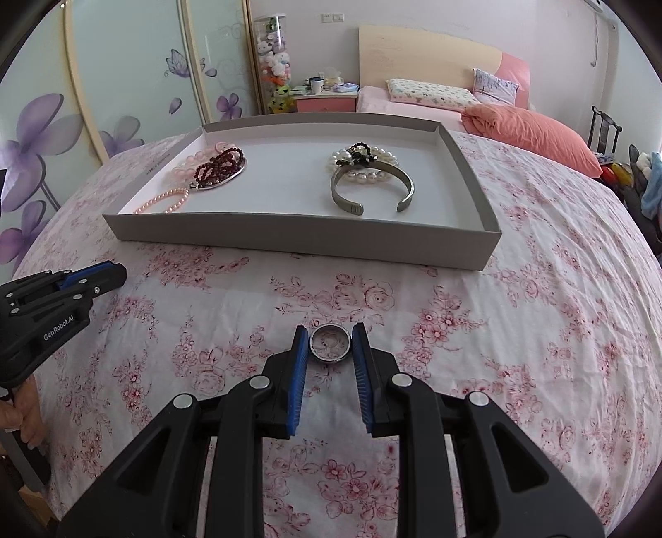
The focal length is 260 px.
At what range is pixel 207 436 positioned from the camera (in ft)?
0.21

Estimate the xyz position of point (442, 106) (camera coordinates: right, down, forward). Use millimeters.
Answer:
(729, -1062, 1304)

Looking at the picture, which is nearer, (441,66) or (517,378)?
(517,378)

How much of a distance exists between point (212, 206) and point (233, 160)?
67 mm

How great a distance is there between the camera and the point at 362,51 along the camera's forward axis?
1420 mm

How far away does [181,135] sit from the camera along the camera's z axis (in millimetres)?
385

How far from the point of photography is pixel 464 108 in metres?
1.28

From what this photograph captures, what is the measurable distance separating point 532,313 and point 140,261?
0.983 feet

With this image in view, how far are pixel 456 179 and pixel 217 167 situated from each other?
0.770 feet

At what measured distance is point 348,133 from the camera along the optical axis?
27.9 centimetres

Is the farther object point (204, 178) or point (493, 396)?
point (204, 178)

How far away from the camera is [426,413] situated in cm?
6.1

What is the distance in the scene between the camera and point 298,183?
0.22 metres

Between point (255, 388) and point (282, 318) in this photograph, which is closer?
point (255, 388)

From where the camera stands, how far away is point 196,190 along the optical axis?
22.9 cm

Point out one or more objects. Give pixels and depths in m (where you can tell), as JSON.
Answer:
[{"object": "tray", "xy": [290, 234], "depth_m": 0.151}, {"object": "flowered bedspread", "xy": [538, 331], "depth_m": 0.118}, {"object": "silver ring", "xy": [330, 357]}]

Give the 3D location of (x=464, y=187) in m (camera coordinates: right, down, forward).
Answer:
(0.111, -0.067, 0.184)

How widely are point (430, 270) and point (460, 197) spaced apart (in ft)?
0.28
